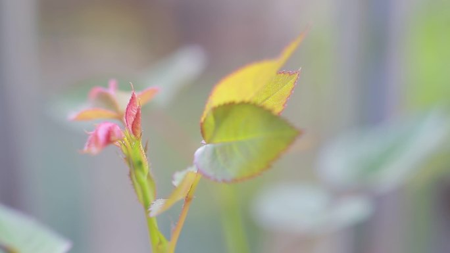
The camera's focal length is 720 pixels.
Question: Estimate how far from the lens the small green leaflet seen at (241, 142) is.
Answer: approx. 16.2 centimeters

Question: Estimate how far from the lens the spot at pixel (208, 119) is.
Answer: approx. 16.9 centimeters

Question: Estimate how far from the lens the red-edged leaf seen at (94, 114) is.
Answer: approx. 18.7 centimeters

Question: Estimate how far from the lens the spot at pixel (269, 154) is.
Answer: approx. 15.7 centimeters

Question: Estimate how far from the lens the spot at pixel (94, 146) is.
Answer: approx. 15.6 centimeters

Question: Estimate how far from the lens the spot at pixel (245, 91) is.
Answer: approx. 18.2 centimeters

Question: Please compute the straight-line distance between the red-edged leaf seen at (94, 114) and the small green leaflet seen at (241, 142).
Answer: approx. 4.5 centimeters

